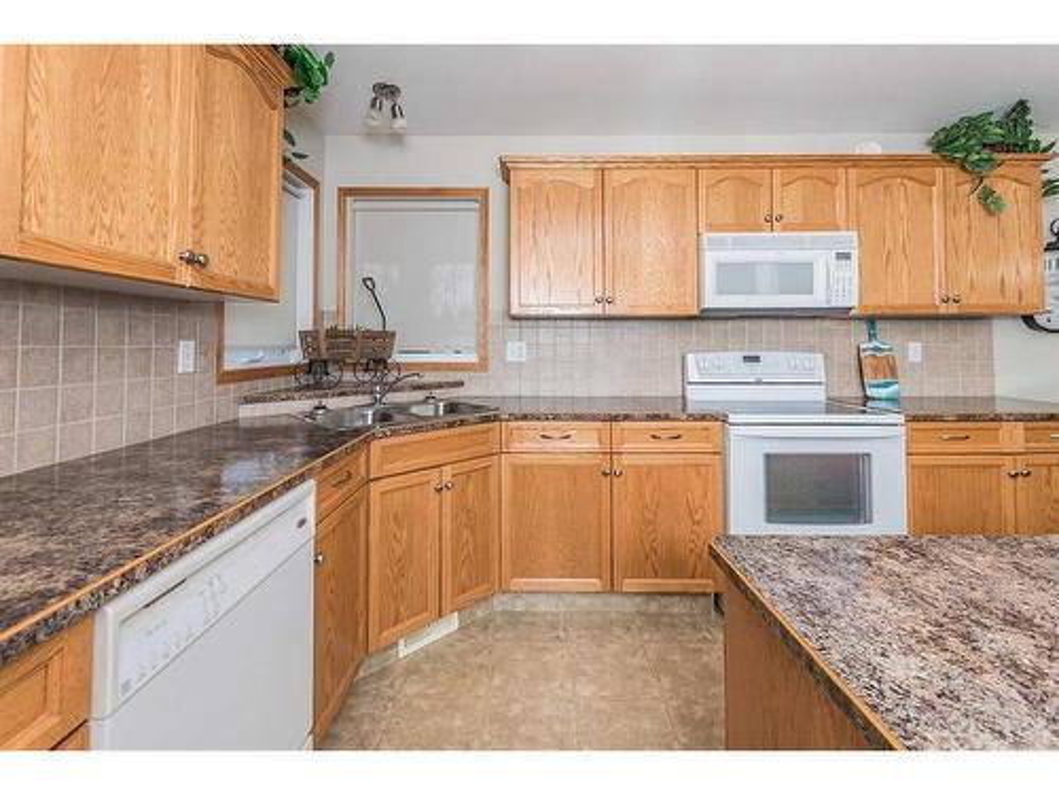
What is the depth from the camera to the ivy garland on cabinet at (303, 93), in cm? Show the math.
Opposite edges: (292, 44), (303, 160)
Physical size parallel to the image plane ≈ 39.5 cm
Size in the image = √((303 - 292)² + (160 - 44)²) = 117 px
Focal length ≈ 540 px
Distance = focal length · physical size / size in the image = 540 · 39.5 / 117 = 182.3 cm
